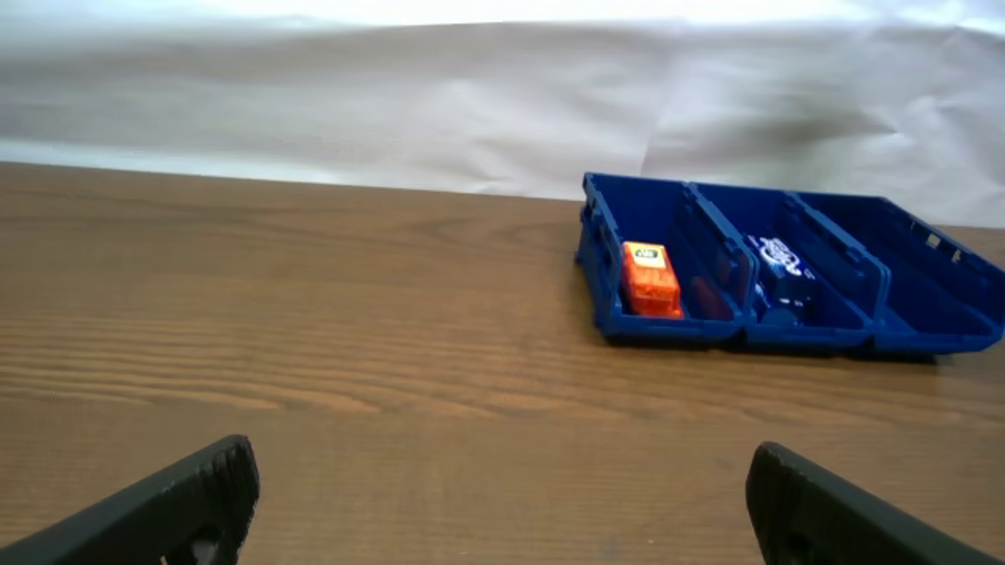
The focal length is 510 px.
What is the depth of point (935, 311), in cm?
41.6
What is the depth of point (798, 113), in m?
0.56
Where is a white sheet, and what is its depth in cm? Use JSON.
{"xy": [473, 96], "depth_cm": 56.2}
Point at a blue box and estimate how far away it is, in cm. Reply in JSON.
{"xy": [908, 298], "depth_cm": 43.9}
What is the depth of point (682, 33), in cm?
51.7
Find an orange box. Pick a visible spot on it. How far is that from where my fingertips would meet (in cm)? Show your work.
Where the fingertips would meet: at (492, 472), depth ~ 9.6 cm
Orange box: at (650, 283), depth ~ 39.3 cm
Ahead = object depth - fingertip depth = 39.3 - 9.6 = 29.7 cm
Right of the fingertips ~ 12.3 cm
Down from the fingertips ~ -3.6 cm
Total distance = sqrt(ahead**2 + right**2 + down**2) = sqrt(29.7**2 + 12.3**2 + (-3.6)**2) = 32.3 cm
